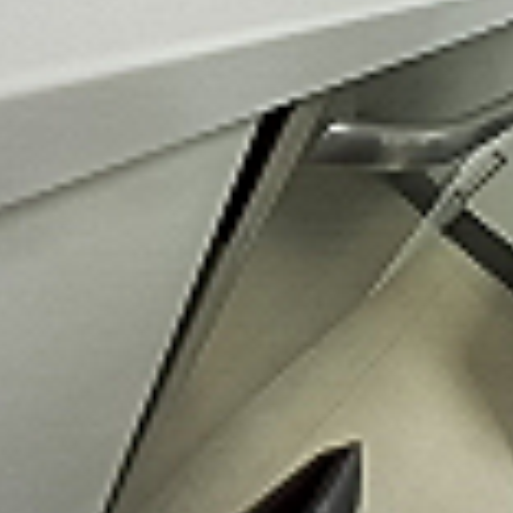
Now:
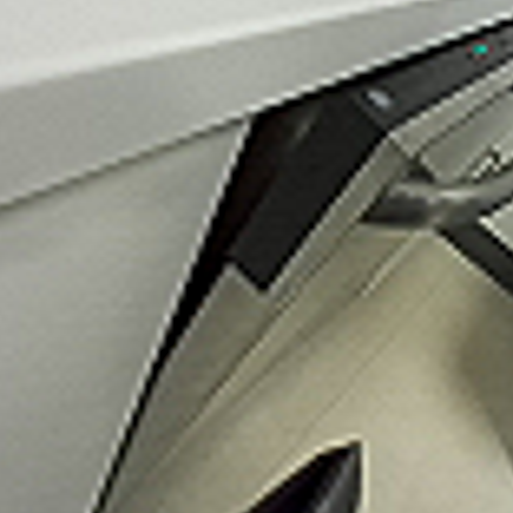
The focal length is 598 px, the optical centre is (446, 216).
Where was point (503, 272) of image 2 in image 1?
[508, 273]
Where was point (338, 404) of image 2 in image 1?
[344, 403]
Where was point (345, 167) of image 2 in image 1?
moved
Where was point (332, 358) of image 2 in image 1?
[337, 358]
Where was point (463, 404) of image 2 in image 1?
[468, 404]
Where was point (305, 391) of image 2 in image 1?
[311, 390]
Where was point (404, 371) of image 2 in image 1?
[409, 371]
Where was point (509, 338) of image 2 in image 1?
out of view
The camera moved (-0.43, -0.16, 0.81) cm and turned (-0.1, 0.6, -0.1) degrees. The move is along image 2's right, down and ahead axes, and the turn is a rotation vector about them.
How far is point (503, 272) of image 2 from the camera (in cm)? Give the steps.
Match in image 1: (508, 273)
Lens distortion: small
Corrected for the turn = (508, 273) rotated by (0.1, -0.6, 0.1) degrees = (502, 272)
Parallax in x = 502 - 503 = -1 px, too small to triangulate
Depth ~ 162.5 cm
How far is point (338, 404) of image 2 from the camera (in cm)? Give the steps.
Match in image 1: (344, 403)
Lens distortion: small
Corrected for the turn = (344, 403) rotated by (0.1, -0.6, 0.1) degrees = (337, 402)
Parallax in y = 402 - 404 = -2 px, too small to triangulate
Depth ~ 114.1 cm
